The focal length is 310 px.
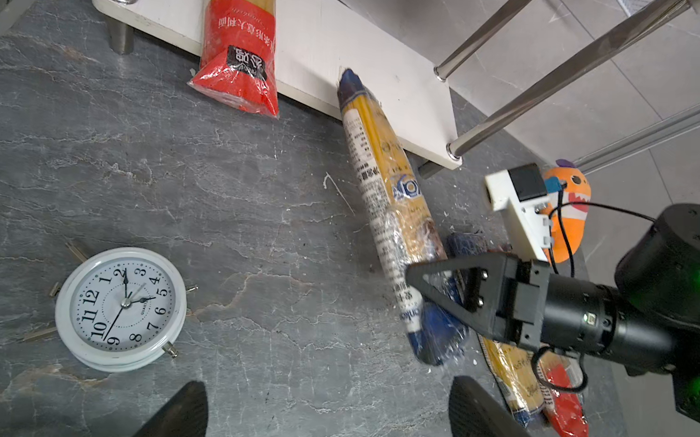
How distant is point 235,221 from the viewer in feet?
1.109

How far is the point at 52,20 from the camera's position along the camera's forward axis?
0.971 feet

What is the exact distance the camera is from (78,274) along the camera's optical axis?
0.209m

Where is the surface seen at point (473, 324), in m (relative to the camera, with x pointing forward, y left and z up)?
(0.261, -0.100, -0.080)

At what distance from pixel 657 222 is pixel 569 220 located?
0.552 metres

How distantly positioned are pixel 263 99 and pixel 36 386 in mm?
278

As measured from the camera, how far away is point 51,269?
23.4 centimetres

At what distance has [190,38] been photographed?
308mm

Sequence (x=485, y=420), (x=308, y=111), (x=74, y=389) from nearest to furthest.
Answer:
(x=485, y=420)
(x=74, y=389)
(x=308, y=111)

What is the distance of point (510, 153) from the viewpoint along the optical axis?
810 mm

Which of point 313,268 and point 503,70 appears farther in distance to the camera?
point 503,70

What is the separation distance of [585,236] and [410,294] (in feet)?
2.825

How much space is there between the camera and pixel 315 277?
0.372 m

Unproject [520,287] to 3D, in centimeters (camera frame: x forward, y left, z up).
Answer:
(24.9, -13.0, -5.0)

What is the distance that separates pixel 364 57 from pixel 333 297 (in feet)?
1.070

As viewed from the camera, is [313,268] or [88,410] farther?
[313,268]

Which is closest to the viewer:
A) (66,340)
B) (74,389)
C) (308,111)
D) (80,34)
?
(66,340)

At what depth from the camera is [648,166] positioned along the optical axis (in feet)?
2.774

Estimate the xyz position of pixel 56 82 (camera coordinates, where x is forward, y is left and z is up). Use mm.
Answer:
(281, 278, 120)

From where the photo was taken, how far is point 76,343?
0.196 meters

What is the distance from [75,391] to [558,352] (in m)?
0.383

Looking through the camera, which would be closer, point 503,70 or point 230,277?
point 230,277

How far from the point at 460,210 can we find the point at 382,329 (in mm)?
291
